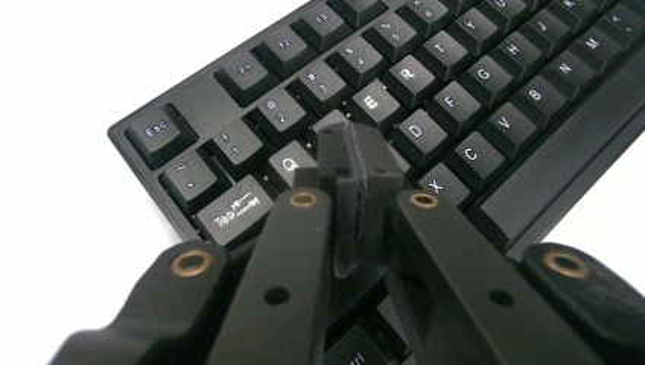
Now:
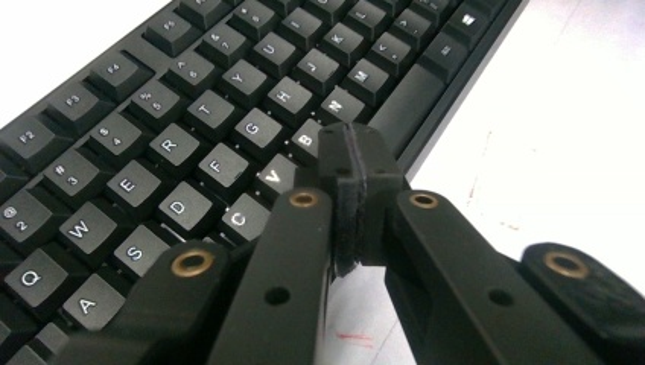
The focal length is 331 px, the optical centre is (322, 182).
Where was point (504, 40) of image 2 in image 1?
out of view
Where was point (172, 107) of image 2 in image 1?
[411, 39]
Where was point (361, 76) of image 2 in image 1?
[594, 43]
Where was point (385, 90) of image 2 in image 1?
[614, 62]
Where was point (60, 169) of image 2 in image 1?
[312, 76]
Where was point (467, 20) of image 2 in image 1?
out of view
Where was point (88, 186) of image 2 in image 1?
[336, 95]
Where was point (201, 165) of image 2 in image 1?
[438, 97]
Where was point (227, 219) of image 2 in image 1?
[462, 151]
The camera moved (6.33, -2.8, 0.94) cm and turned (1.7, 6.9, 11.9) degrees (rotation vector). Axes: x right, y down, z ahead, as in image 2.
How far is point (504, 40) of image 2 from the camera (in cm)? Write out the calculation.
Same point in image 1: out of view, so can't triangulate
Depth by eye ~ 17.6 cm
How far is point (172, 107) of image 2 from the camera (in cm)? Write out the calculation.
Same point in image 1: (411, 39)
Lens distortion: small
Corrected for the turn = (411, 39) rotated by (-1.7, -6.9, -11.9) degrees = (340, 42)
Disparity in x = 340 - 172 = 168 px
Pixels from centre = 340 - 322 = 18 px
Depth = (focal length * move right - pixels from centre * move ahead) / disparity = (331 * 6.33 - 18 * 0.94) / 168 = (2095.23 - 16.92) / 168 = 2078.31 / 168 = 12.4 cm
